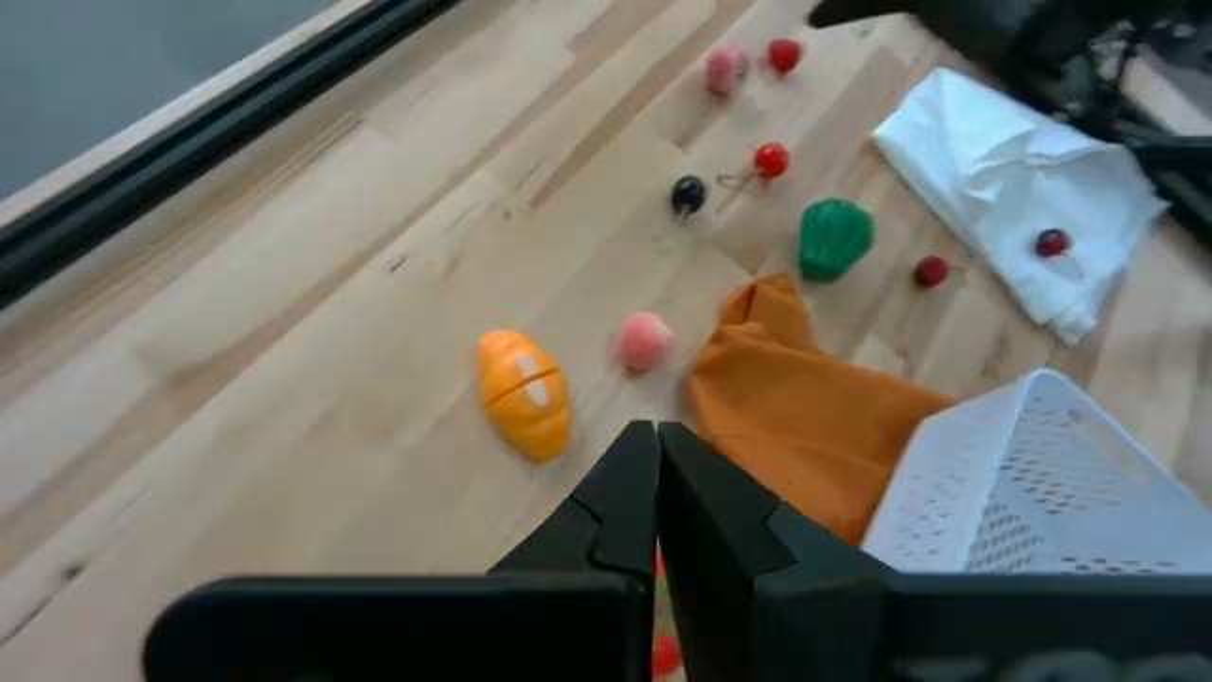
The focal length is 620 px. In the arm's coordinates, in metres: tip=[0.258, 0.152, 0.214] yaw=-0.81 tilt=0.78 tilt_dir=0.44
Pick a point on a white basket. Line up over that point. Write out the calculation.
White basket: pixel (1029, 493)
Where the gripper would land: (502, 543)
Error right in the picture ≈ 0.344 m
Error up in the picture ≈ 0.035 m
Picture right, in the arm's axes = (cos(yaw), sin(yaw)) = (cos(-0.81), sin(-0.81)) = (0.689, -0.724)
Picture up, in the arm's axes = (-sin(yaw), cos(yaw)) = (0.724, 0.689)
Move = error right × picture right + error up × picture up = 0.344 × (0.689, -0.724) + 0.035 × (0.724, 0.689) = (0.262, -0.225) m
New position = tip + move = (0.258, 0.152) + (0.262, -0.225) = (0.520, -0.073) m
Distance to move = √(0.262² + (-0.225)²) = 0.345 m
Lined up to begin with (within 0.02 m)? 0.345 ≥ 0.02, so no
